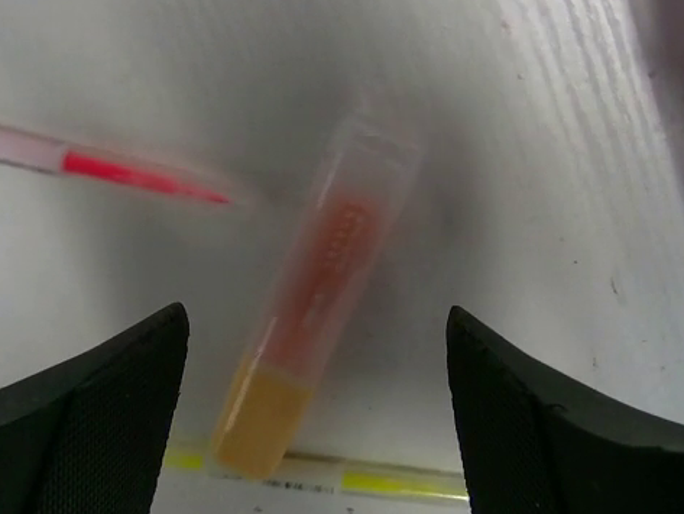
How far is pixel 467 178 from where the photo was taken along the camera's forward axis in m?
0.147

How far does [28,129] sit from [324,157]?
0.281 feet

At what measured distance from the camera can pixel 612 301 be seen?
15.6 centimetres

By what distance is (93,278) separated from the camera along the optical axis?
17.7 centimetres

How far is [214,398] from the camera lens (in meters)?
0.191

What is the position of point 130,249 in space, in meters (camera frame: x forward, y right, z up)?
(0.171, -0.064, 0.002)

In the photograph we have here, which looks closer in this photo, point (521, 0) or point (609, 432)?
point (609, 432)

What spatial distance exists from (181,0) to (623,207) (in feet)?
0.402

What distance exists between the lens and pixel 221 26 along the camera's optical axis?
0.140 m

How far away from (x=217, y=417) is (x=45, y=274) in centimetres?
7.3

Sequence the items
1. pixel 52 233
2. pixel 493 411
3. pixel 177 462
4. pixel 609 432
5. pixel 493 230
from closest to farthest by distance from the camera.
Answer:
pixel 609 432 < pixel 493 411 < pixel 493 230 < pixel 52 233 < pixel 177 462

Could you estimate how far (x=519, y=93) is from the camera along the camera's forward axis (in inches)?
5.37

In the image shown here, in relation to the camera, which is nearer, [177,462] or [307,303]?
[307,303]

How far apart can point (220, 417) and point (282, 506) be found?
5.3cm

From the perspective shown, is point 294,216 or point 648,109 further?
point 294,216

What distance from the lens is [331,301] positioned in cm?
15.4

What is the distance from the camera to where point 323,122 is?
0.146m

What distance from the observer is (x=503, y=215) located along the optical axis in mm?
150

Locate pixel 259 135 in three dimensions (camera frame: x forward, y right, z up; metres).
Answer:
(0.150, -0.022, 0.032)

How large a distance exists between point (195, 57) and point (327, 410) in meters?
0.114

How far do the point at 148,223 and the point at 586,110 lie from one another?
122 mm

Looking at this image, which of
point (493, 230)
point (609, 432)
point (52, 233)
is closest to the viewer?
point (609, 432)

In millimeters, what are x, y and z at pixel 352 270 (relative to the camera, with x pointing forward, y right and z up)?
(149, 3, -3)
